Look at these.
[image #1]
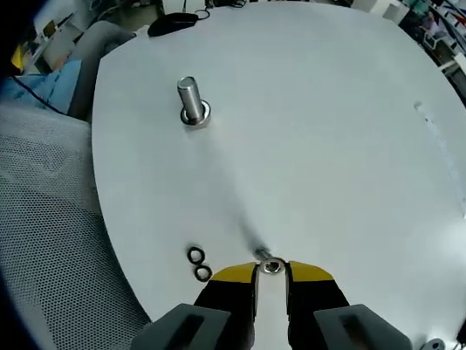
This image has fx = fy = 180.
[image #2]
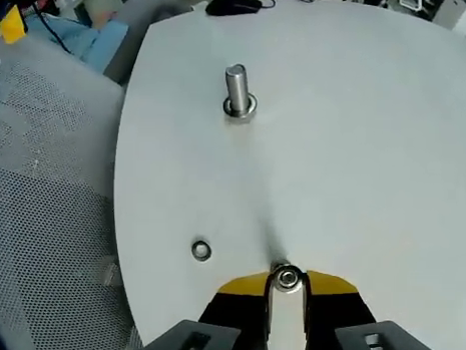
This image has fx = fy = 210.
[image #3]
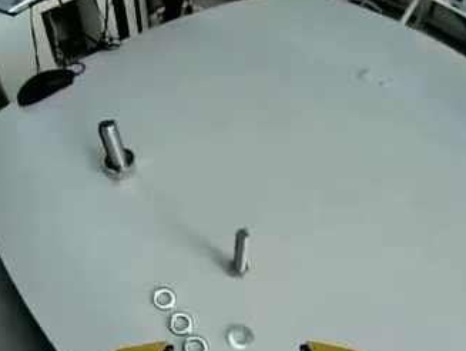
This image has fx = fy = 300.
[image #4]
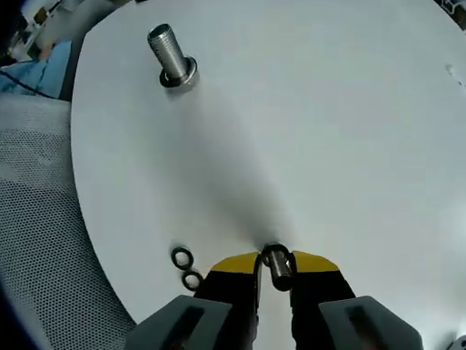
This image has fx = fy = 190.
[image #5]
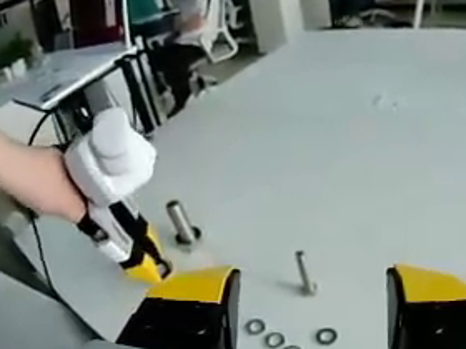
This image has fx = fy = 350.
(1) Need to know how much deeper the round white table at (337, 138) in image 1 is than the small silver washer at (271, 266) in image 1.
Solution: 8.4 cm
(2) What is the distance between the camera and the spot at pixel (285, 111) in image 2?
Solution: 22.7 cm
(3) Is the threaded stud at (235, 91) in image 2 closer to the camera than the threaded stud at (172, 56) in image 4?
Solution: no
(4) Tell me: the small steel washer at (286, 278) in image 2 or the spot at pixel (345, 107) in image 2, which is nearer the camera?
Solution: the small steel washer at (286, 278) in image 2
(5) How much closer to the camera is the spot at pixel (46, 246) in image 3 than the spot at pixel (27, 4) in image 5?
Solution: 443.1 cm
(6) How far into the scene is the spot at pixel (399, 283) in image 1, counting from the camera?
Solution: 13.9 cm
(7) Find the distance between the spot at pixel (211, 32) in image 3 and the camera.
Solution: 58.8 cm
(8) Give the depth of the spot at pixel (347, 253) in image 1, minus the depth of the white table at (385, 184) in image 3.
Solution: -14.8 cm
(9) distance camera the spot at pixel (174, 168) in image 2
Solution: 22.2 cm
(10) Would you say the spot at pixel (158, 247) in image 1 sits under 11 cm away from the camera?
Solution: no
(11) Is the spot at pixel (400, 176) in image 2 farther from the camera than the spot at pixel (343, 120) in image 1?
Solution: no
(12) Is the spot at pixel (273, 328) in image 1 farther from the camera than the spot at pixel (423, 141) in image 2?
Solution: no
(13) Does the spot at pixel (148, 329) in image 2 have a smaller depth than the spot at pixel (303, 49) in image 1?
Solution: yes
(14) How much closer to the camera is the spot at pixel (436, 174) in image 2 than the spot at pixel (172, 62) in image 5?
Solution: 277.0 cm
